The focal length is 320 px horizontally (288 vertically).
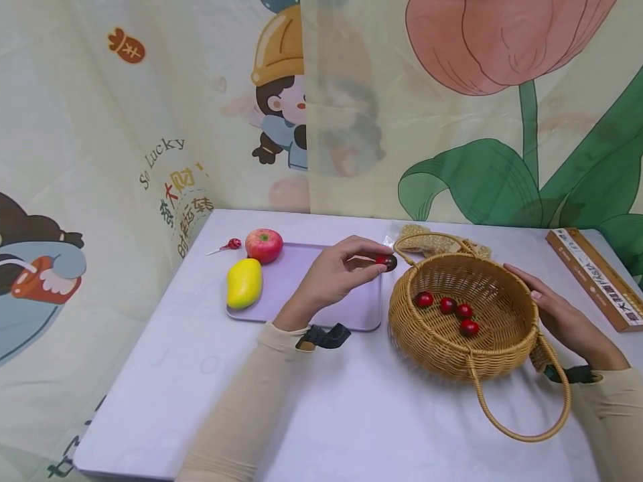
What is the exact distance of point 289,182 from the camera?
0.770 m

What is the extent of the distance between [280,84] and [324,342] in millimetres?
508

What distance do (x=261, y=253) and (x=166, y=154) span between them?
1.148 feet

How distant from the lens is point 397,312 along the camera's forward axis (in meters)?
0.498

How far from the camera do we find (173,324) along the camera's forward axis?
61.3 cm

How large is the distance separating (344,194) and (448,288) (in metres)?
0.342

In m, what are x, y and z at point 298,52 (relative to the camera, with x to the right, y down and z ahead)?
(-0.039, -0.356, 0.541)

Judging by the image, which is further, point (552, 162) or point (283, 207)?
point (283, 207)

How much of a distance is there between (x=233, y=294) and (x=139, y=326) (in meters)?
0.179

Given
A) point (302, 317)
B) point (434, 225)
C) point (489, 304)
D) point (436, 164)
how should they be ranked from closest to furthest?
point (302, 317) < point (489, 304) < point (436, 164) < point (434, 225)

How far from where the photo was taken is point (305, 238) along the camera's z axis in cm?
75.7

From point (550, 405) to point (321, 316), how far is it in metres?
0.419

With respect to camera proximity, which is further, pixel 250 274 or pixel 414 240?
pixel 414 240

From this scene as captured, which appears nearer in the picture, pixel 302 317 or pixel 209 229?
pixel 302 317

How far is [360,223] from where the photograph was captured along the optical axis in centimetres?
79.8

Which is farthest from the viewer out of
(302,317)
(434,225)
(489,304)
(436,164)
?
(434,225)

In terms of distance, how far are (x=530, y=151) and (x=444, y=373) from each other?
19.88 inches

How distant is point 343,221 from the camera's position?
2.659 ft

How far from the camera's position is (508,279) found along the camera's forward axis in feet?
1.722

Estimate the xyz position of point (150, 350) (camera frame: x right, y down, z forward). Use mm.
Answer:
(-299, 215, 579)

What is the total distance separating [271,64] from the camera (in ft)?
1.835

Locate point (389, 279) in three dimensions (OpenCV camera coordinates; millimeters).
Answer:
(146, 93, 673)

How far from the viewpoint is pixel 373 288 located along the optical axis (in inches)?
25.64
